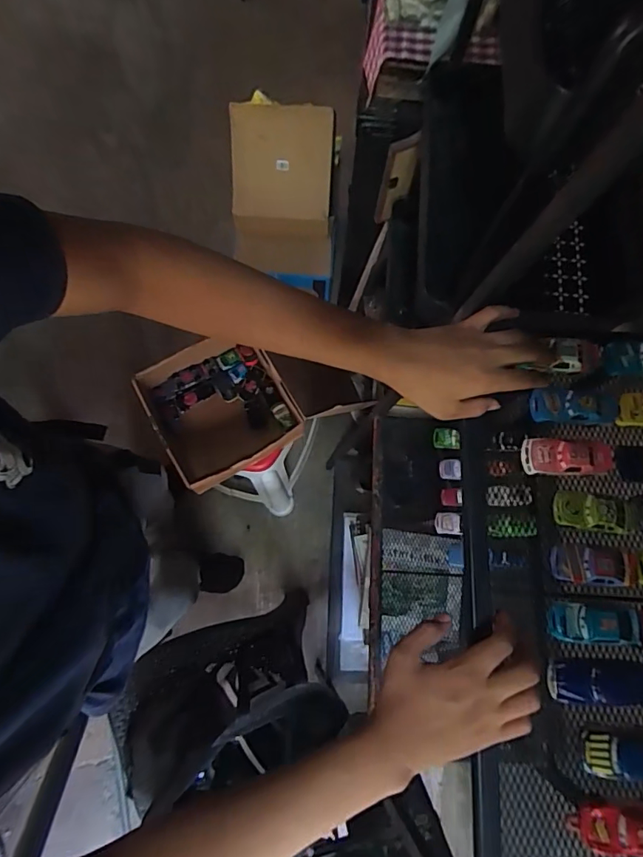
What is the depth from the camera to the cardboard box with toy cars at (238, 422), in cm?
102.4
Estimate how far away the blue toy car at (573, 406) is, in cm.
48.1
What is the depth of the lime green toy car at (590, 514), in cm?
45.5
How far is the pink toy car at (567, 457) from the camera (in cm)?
46.9
